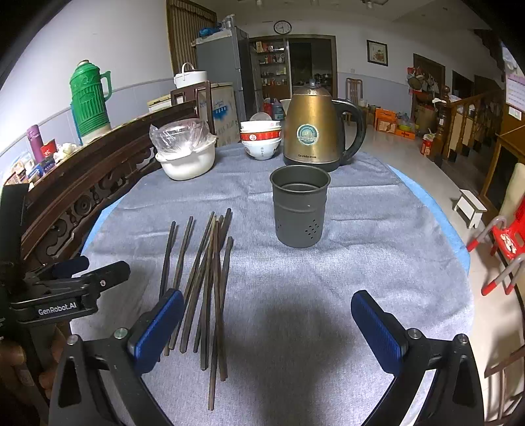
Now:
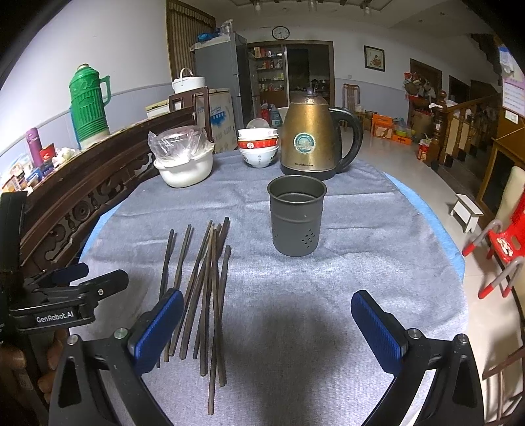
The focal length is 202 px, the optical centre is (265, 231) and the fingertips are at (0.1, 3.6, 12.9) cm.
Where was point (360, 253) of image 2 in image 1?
[365, 245]
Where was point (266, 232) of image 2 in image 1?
[269, 223]
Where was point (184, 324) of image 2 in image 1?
[185, 317]
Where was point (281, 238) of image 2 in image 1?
[284, 228]
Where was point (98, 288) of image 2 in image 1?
[100, 279]
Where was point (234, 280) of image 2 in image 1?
[236, 272]
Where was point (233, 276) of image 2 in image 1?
[236, 268]
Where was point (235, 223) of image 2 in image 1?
[238, 215]
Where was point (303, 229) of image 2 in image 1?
[306, 219]
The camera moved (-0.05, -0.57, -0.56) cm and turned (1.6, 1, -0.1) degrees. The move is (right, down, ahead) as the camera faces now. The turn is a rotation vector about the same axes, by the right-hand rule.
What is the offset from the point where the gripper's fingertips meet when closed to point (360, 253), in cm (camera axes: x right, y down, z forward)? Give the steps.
Same point in image 1: (365, 245)
Lens distortion: small
Corrected for the turn = (365, 245) rotated by (-1.6, -1, 0.1) degrees = (361, 251)
Shift in y = 251 − 253 = -2 px, too small to triangulate
Estimated depth ≈ 28.4 cm
Right of the camera ≈ 14.6 cm
Down from the camera ≈ 3.4 cm
From the fingertips = (right, down, depth) − fingertips = (14.6, 3.4, 28.4) − (0.1, 3.6, 12.9) = (14.5, -0.2, 15.5) cm
Would the fingertips close on that exact spot? no
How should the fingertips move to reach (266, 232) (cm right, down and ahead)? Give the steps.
Same point in image 1: (269, 223)
Lens distortion: small
Corrected for the turn = (269, 223) rotated by (-1.6, -1, 0.1) degrees = (265, 229)
Shift in y = 229 − 232 = -3 px, too small to triangulate
Estimated depth ≈ 34.8 cm
Right of the camera = (x − centre x) × depth / focal length = (266 − 265) × 34.8 / 202 = 0.2 cm
Down from the camera = (y − centre y) × depth / focal length = (232 − 231) × 34.8 / 202 = 0.2 cm
From the fingertips = (right, down, depth) − fingertips = (0.2, 0.2, 34.8) − (0.1, 3.6, 12.9) = (0.1, -3.4, 21.9) cm
Would the fingertips close on that exact spot? no
